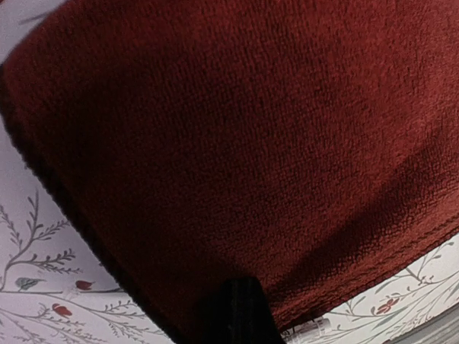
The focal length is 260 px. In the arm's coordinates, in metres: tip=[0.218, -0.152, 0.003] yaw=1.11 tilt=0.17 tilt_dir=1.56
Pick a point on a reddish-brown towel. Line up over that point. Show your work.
Reddish-brown towel: pixel (283, 131)
Spot straight below the gripper: (241, 285)
Offset right in the image ~ 0.013 m
Offset up in the image ~ 0.062 m
Image right, in the arm's axes = (cos(yaw), sin(yaw)) = (cos(1.11), sin(1.11)) = (0.445, 0.896)
Image up, in the arm's axes = (-sin(yaw), cos(yaw)) = (-0.896, 0.445)
Move = offset right * image right + offset up * image up = 0.013 * (0.445, 0.896) + 0.062 * (-0.896, 0.445) = (-0.050, 0.039) m
Target = tip + move = (0.218, -0.152) + (-0.050, 0.039) = (0.168, -0.113) m
Distance to move = sqrt((-0.050)**2 + 0.039**2) = 0.063 m
Lined up before the move (within 0.02 m)? 0.063 >= 0.02, so no
